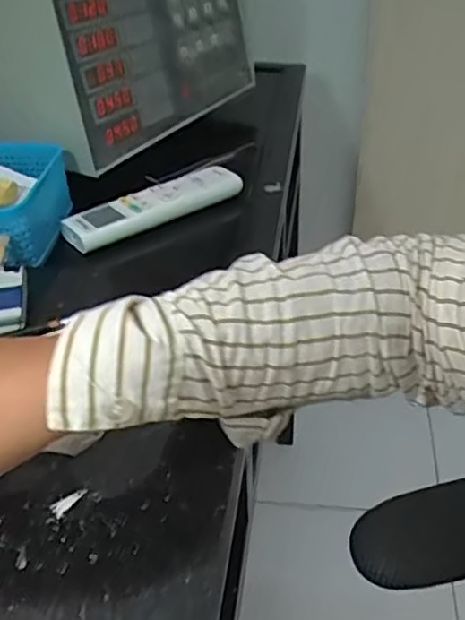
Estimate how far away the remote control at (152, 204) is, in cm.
58.7
